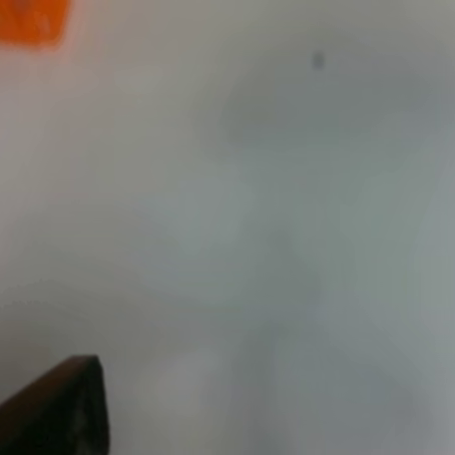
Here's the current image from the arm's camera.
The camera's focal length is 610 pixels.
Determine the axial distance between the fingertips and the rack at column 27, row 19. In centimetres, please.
about 30.2 centimetres
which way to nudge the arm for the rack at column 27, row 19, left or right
left
